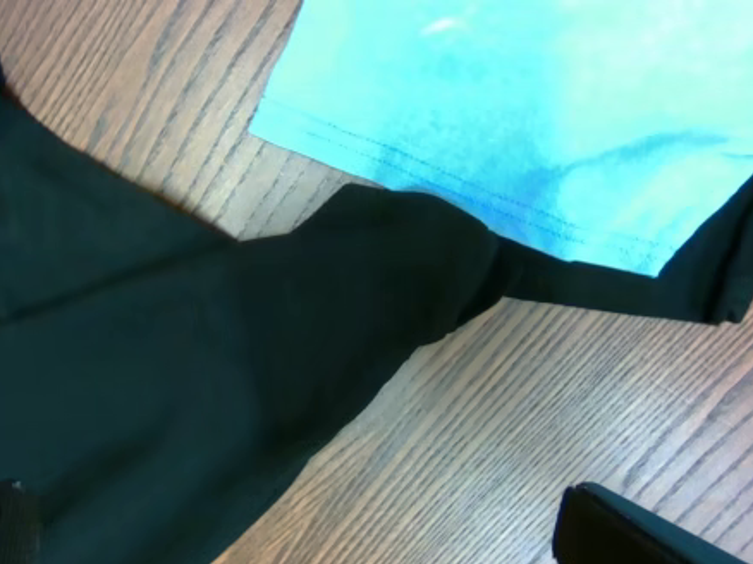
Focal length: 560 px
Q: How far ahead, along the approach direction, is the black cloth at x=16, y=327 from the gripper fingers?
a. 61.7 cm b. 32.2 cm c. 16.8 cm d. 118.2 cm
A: c.
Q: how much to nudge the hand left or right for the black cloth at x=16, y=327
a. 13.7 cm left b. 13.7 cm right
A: a.
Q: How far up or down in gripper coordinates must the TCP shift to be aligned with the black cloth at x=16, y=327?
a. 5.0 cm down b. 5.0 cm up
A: a.
